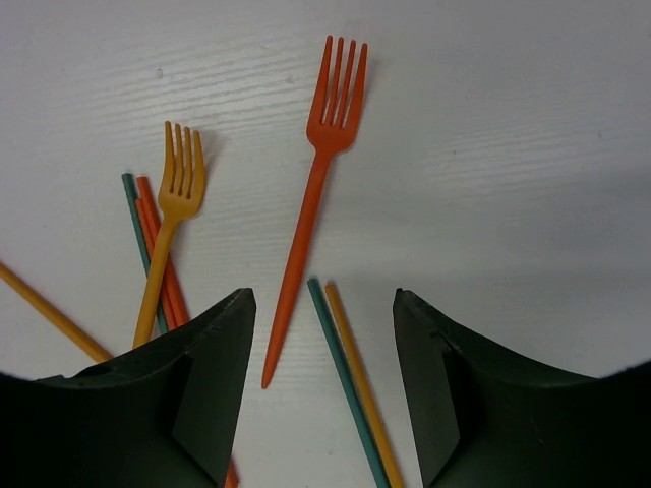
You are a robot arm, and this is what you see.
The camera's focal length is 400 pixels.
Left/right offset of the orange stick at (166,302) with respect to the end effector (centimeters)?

Roughly 8 cm left for the orange stick at (166,302).

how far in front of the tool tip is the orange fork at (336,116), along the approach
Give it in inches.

3 in.

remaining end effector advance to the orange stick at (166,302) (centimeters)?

Around 3 cm forward.

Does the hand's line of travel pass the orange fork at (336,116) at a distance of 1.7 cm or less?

no

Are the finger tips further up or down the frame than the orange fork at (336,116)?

In the frame, the finger tips appear further down.

